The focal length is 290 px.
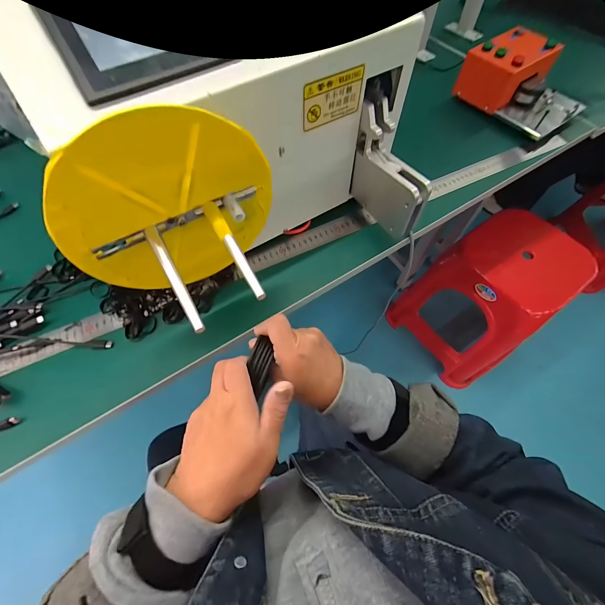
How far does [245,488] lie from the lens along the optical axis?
0.672 ft

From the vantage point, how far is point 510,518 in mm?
198

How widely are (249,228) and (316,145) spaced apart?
141 mm

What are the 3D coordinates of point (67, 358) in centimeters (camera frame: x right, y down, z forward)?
(-31.7, 7.5, 38.8)

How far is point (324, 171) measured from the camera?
415 mm

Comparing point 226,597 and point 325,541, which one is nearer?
point 226,597

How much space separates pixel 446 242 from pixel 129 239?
1176mm

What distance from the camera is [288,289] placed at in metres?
0.457

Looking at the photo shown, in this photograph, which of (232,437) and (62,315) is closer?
(232,437)

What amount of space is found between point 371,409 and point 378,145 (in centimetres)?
34.5

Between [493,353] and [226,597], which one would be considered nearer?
[226,597]

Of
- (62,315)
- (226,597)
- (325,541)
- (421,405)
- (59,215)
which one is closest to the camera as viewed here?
(226,597)

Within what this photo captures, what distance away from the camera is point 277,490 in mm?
294

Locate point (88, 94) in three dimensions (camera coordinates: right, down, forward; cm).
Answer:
(-17.1, -16.6, 23.0)

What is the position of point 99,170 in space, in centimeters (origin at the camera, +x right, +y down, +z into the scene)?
(-15.0, -9.8, 21.3)

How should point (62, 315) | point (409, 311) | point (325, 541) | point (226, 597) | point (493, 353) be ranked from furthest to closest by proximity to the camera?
point (409, 311)
point (493, 353)
point (62, 315)
point (325, 541)
point (226, 597)

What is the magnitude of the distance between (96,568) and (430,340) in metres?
1.072

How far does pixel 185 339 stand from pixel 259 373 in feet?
0.649

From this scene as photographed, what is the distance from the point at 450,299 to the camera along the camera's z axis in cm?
90.1

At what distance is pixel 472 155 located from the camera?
0.606m

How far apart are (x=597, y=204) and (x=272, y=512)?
1.763m

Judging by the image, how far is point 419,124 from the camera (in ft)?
2.296

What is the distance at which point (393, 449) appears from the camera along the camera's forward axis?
0.275 m
